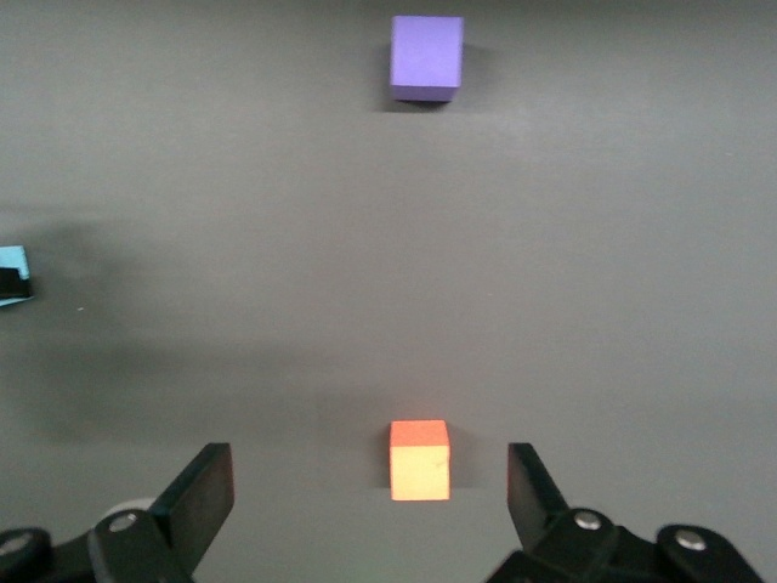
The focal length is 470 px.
(1) Ranking the objects by how close they appear to the image's bottom edge, closest first, does the chipped blue block located at (12,255) rank above the orange block located at (419,446)?
Solution: No
(2) Placing cropped thumbnails of the purple block located at (427,43) and the chipped blue block located at (12,255) side by side in their original left-to-right order, which would be at the left end, the purple block located at (427,43) or the chipped blue block located at (12,255)?
Solution: The chipped blue block
(3) From the camera's view, which side of the chipped blue block located at (12,255) should I push, right or left, to slide it away from the orange block located at (419,446)?
Solution: Right
